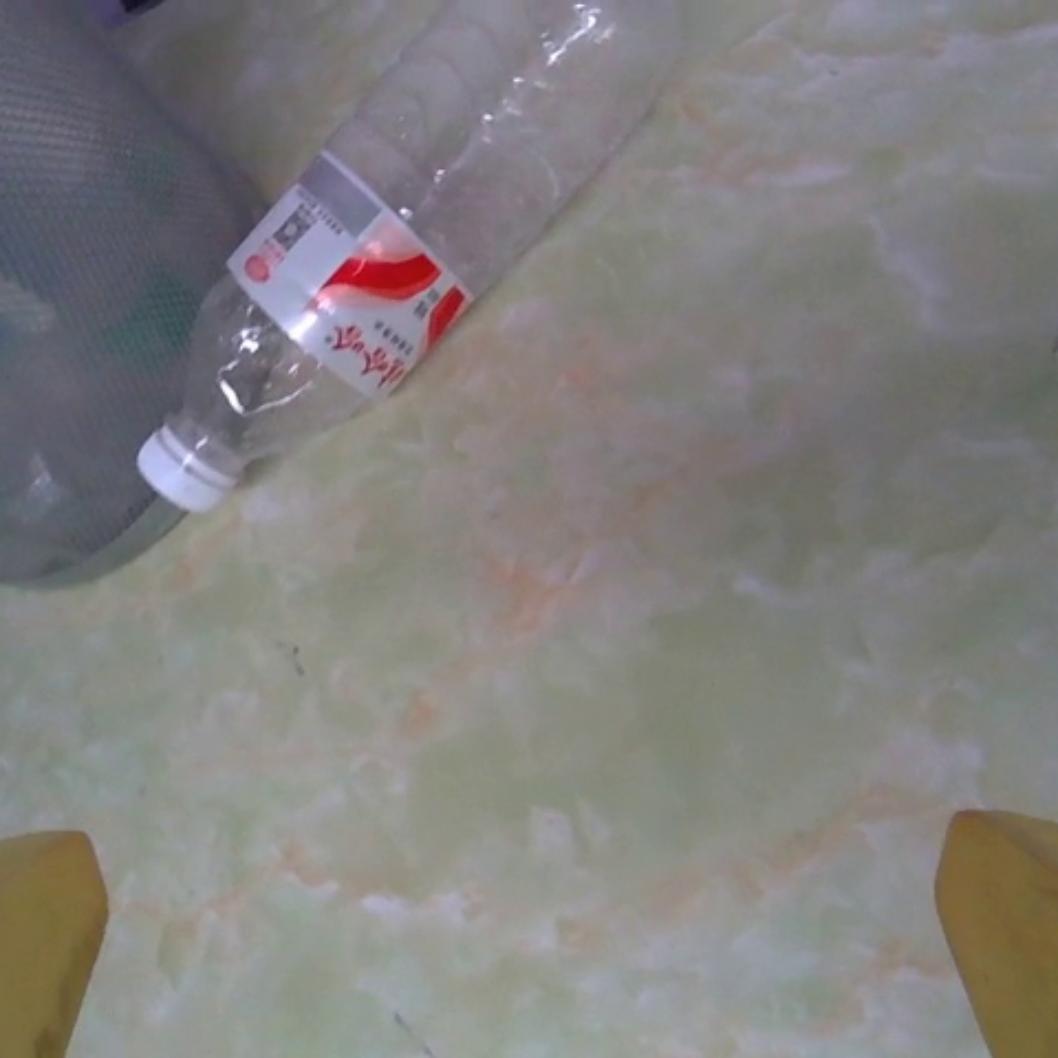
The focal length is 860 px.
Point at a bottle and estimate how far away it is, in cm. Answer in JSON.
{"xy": [512, 98], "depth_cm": 26.8}
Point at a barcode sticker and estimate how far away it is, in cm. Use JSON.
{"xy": [336, 270], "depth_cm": 25.6}
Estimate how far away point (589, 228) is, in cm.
29.1
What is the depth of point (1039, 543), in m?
0.206
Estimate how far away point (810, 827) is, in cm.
21.1
